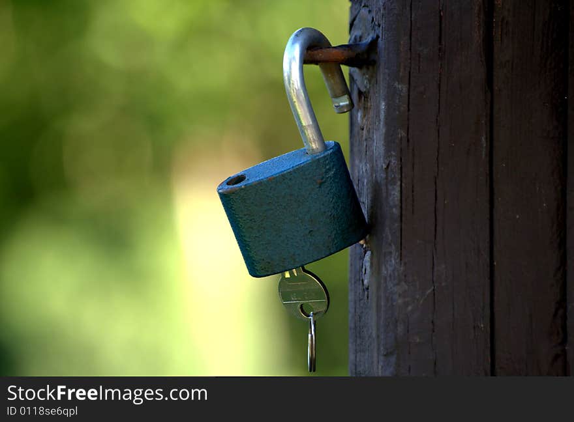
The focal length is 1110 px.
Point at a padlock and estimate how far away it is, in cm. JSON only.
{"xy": [297, 182], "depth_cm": 44.6}
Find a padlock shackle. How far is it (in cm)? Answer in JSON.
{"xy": [301, 90], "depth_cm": 46.0}
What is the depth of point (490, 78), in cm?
43.7
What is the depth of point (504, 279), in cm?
43.7
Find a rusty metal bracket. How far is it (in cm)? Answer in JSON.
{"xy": [344, 54], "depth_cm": 46.9}
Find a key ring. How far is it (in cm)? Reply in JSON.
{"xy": [311, 344], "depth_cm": 47.6}
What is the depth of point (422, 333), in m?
0.442
